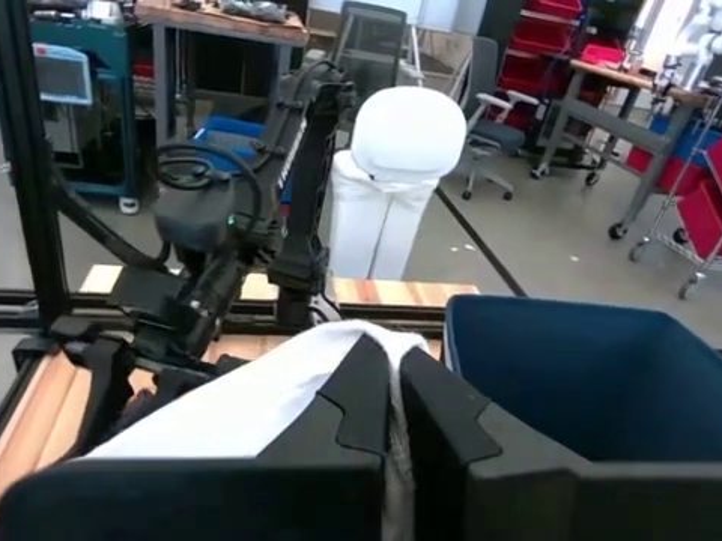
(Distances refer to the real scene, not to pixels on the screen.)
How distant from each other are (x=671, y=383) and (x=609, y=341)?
0.07 meters

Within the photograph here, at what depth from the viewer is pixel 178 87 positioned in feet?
8.75

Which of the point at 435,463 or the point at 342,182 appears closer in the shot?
the point at 435,463

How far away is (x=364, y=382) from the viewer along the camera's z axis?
0.264ft

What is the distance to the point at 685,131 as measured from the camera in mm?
3101

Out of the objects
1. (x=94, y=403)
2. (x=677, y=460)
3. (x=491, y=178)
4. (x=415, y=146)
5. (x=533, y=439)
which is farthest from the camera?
(x=491, y=178)

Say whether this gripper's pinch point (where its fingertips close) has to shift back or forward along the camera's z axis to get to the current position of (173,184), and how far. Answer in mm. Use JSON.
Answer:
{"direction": "forward", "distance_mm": 288}

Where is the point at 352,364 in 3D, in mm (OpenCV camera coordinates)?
(-2, 17, 88)

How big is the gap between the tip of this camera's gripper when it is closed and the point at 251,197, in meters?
0.38

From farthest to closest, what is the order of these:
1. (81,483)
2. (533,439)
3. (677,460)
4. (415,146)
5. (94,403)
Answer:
(415,146) → (677,460) → (94,403) → (533,439) → (81,483)

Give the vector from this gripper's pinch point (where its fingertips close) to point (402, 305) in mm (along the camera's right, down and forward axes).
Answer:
(71, 48, 814)

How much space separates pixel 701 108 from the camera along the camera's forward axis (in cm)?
300.2

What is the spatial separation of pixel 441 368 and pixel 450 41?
429.8 centimetres

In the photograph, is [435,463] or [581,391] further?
[581,391]

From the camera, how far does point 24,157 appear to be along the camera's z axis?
0.59 m

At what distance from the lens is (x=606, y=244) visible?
3.27 metres

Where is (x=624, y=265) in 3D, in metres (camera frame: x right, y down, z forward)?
(1.619, -0.032, 3.043)

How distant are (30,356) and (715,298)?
3.33 m

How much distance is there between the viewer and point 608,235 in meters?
3.43

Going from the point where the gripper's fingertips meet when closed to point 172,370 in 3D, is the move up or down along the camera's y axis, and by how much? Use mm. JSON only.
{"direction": "down", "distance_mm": 57}

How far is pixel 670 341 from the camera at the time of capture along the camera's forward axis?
0.54 metres

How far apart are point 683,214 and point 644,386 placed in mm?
2903

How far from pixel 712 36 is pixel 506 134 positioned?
125.8cm

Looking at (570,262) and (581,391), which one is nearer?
(581,391)

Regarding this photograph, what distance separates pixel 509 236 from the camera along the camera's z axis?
313.0 centimetres

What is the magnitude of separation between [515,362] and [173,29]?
2523 mm

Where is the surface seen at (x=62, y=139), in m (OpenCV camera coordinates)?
(-1.537, -0.677, 2.431)
